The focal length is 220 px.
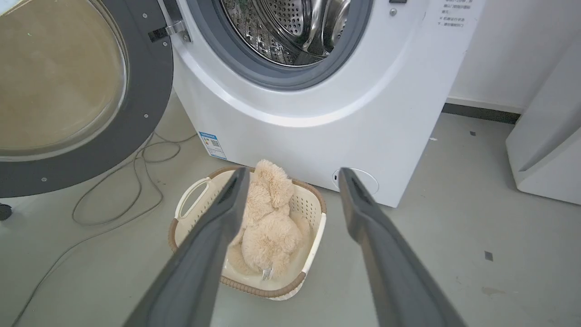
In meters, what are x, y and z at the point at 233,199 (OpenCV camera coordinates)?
(-0.022, 0.015, 0.088)

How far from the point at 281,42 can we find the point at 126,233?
746 millimetres

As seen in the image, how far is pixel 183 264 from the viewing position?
0.06 meters

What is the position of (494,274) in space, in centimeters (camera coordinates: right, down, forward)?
(45.0, 25.0, 46.3)

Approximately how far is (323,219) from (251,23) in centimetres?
52.5

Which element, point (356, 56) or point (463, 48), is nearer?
point (463, 48)

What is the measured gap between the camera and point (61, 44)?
12.90 inches

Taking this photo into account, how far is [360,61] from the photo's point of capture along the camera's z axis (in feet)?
1.20

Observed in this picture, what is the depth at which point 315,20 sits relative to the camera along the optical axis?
697 mm

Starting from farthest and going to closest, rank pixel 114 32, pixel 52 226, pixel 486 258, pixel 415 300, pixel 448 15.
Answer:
pixel 52 226, pixel 486 258, pixel 114 32, pixel 448 15, pixel 415 300

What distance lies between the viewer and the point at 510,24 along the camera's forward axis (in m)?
0.59

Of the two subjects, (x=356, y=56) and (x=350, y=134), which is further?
(x=350, y=134)

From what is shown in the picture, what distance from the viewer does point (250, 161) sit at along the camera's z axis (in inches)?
26.97

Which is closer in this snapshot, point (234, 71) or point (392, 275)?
point (392, 275)

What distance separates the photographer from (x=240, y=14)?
0.53 meters

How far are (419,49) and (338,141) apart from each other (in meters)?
0.22

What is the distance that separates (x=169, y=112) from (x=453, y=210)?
1.19 meters

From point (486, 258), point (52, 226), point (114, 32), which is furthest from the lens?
point (52, 226)

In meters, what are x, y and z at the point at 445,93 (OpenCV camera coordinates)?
(0.234, -0.101, 0.326)

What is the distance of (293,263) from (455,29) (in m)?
0.45

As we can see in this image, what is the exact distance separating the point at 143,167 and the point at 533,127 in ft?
4.00

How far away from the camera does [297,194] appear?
509 mm

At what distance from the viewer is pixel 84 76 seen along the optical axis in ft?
1.19
